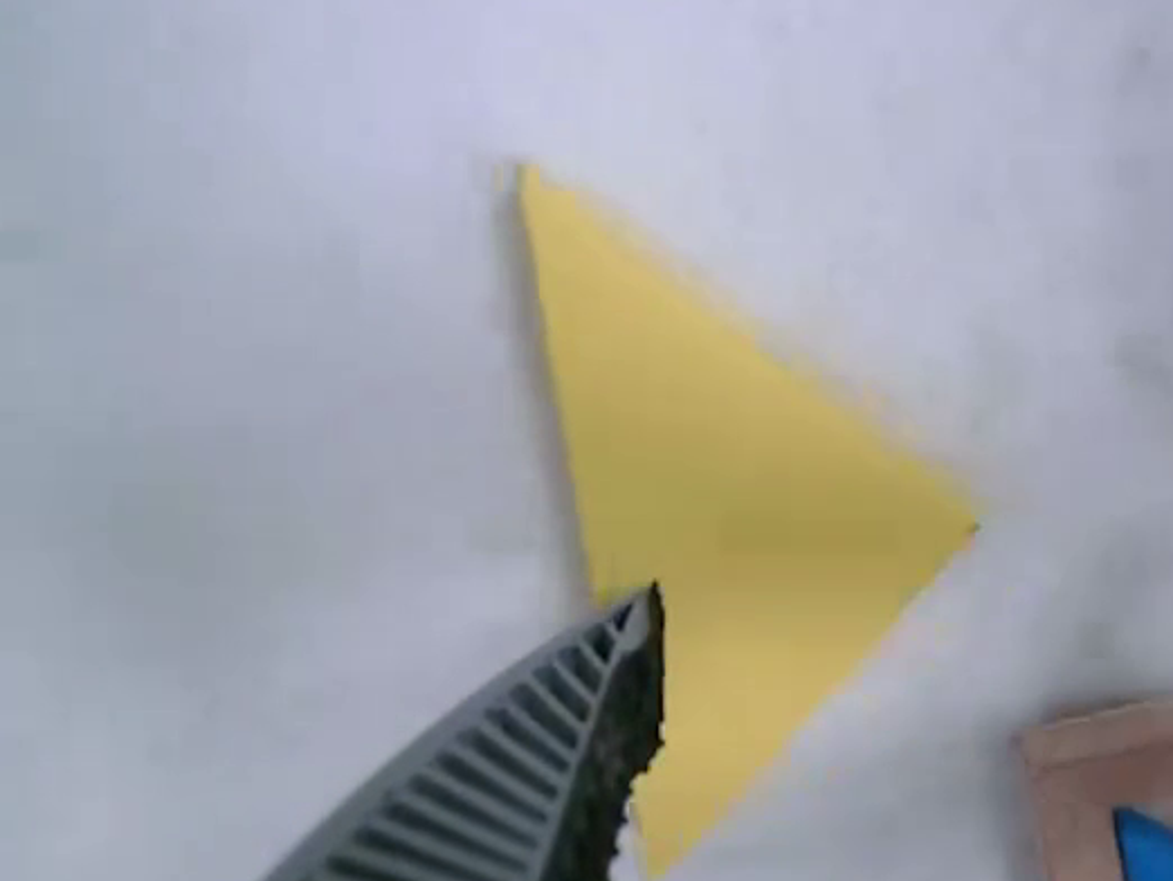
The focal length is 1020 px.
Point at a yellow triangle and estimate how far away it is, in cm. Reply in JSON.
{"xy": [787, 531], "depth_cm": 13.3}
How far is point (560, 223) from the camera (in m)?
0.120
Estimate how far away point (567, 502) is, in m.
0.137
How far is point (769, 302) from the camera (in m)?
0.125
